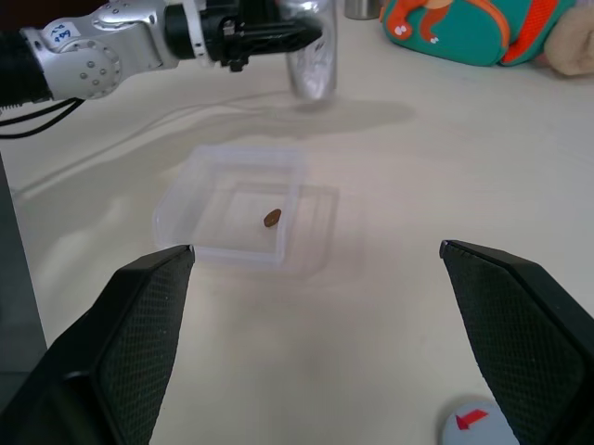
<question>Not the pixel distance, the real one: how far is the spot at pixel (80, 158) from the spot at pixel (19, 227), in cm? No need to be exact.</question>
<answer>10</answer>
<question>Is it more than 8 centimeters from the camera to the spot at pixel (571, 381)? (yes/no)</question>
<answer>No.</answer>
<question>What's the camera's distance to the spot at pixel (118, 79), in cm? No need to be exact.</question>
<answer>33</answer>
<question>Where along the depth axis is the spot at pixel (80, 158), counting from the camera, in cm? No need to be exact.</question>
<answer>41</answer>
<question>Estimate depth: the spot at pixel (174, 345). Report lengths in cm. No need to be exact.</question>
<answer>8</answer>
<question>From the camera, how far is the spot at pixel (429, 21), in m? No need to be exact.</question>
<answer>0.51</answer>
